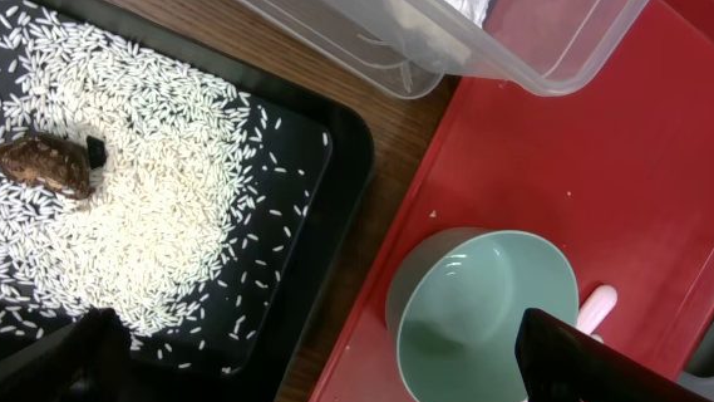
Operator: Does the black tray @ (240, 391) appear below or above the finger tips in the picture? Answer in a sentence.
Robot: In the picture, the black tray @ (240, 391) is below the finger tips.
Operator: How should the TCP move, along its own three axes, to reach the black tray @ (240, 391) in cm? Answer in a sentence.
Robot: 4.9 cm to the left, 14.7 cm down and 9.4 cm forward to get there.
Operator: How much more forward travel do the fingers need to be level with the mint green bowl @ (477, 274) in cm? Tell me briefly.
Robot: Approximately 15.0 cm.
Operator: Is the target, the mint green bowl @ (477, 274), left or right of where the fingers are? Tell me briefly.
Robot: Right, I think.
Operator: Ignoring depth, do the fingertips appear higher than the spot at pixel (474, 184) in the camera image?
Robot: No.
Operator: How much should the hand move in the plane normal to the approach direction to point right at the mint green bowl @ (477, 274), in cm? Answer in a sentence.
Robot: The sideways and vertical offset from the gripper's axis to the mint green bowl @ (477, 274) is 10.5 cm to the right and 10.3 cm down.
